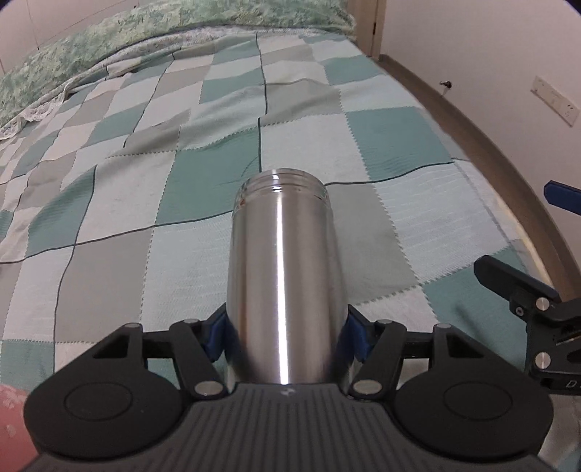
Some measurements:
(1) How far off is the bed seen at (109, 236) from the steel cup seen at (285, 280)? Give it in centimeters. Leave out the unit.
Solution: 19.6
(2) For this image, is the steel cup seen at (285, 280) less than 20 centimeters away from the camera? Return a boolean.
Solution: True
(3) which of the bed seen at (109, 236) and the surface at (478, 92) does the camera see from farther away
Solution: surface at (478, 92)
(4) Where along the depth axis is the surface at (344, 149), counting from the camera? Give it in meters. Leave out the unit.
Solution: 0.252
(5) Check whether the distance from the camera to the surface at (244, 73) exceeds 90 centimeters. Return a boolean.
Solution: False
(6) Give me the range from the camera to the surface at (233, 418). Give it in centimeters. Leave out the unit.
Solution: 5.0
